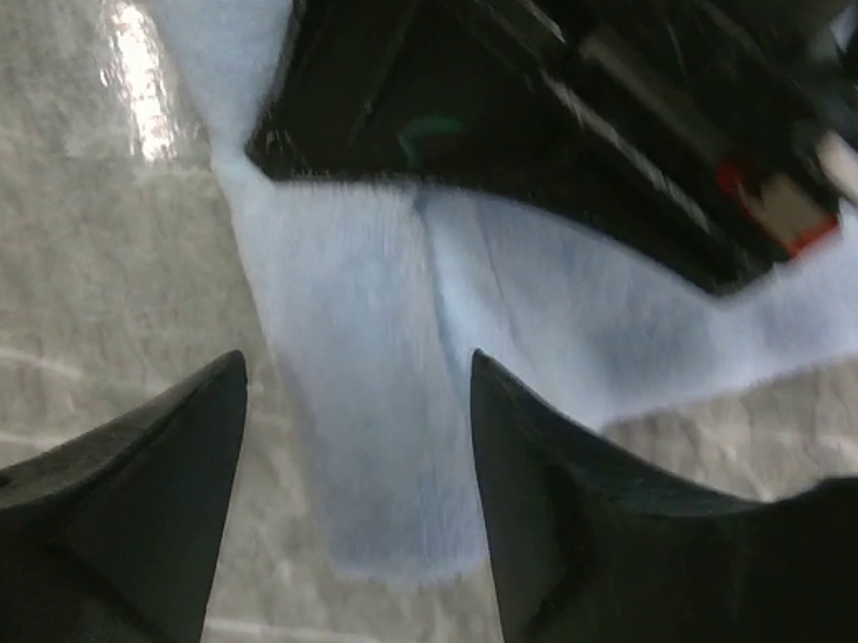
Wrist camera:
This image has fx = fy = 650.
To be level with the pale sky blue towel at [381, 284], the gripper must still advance 3.1 centimeters.
